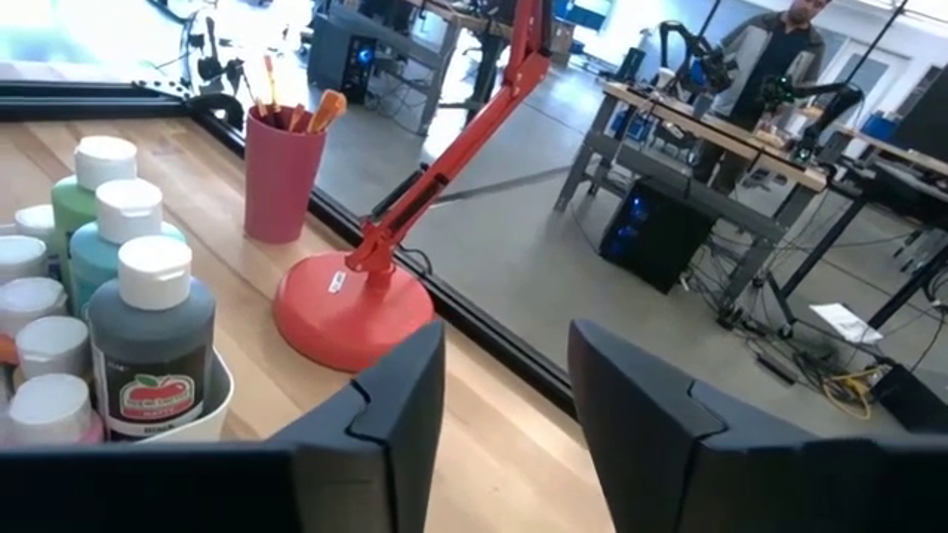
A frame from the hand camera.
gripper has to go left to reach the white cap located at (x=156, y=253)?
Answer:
yes
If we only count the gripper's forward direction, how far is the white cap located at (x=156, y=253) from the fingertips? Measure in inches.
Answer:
3.9 inches in the pointing direction.
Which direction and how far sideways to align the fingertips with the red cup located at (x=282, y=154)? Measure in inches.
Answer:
7.6 inches to the left, approximately.
